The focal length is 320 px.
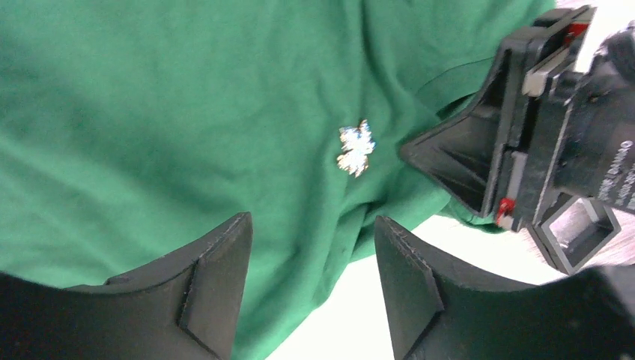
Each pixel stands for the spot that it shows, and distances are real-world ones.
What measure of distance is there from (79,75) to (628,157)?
29.3 cm

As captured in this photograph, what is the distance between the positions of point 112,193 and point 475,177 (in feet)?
0.787

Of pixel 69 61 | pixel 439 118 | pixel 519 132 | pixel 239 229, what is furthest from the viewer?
pixel 439 118

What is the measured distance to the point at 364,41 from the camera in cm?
23.7

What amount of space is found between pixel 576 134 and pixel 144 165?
0.815 feet

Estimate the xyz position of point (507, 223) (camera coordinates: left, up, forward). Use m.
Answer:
(-0.101, -0.023, 0.171)

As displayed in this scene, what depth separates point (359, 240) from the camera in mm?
249

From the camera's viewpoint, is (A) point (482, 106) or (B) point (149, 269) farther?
(A) point (482, 106)

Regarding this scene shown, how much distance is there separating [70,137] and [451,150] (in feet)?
0.817

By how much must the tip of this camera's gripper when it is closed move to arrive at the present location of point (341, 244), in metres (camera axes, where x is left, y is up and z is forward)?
(-0.021, -0.029, 0.091)

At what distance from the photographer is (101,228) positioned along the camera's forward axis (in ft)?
0.744

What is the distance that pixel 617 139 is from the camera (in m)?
0.127

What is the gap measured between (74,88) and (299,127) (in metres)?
0.150

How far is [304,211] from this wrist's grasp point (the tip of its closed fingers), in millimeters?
90

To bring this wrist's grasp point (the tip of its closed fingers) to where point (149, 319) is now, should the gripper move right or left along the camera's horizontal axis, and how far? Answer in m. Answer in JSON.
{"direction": "left", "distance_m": 0.028}

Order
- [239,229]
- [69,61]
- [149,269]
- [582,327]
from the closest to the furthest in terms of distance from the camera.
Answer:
[582,327]
[149,269]
[239,229]
[69,61]

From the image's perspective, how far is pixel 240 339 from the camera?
24.2 cm

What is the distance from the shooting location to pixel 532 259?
316 mm

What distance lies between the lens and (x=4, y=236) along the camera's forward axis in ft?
0.706

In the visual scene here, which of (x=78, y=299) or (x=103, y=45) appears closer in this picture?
(x=78, y=299)

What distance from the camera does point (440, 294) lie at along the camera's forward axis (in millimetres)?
69

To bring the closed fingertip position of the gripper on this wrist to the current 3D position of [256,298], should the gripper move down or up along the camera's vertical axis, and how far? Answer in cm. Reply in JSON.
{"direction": "down", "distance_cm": 7.0}

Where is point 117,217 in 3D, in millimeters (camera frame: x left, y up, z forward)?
(142, -26, 228)

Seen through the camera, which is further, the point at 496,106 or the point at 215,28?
the point at 215,28

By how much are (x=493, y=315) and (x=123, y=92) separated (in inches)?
9.50

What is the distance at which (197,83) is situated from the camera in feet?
0.732

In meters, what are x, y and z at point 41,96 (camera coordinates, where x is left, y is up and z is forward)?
(0.176, 0.054, 0.204)
